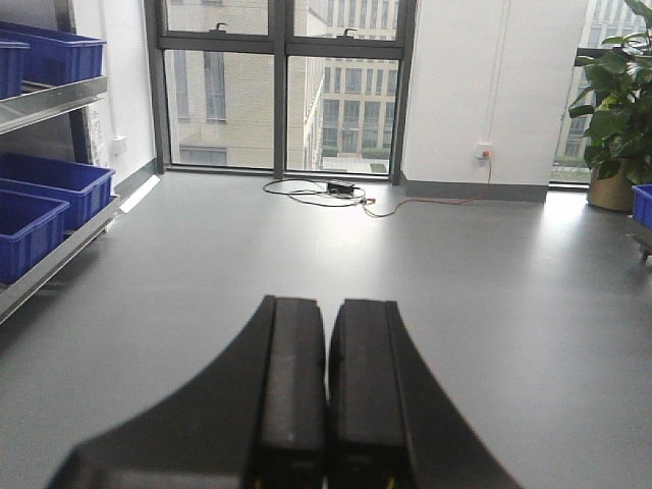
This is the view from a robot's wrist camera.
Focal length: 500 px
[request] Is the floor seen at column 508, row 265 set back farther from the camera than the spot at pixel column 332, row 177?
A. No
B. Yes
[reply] A. No
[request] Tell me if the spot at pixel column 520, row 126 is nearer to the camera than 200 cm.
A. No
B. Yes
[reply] A. No
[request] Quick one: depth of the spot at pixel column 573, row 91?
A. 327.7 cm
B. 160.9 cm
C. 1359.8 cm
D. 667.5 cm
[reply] A. 327.7 cm
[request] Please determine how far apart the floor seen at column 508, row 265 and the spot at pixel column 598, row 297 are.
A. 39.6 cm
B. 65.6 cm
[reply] A. 39.6 cm
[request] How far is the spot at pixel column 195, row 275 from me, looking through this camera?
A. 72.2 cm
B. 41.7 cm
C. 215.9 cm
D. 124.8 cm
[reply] C. 215.9 cm
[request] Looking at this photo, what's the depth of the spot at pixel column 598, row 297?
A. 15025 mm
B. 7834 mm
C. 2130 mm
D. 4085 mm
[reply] C. 2130 mm
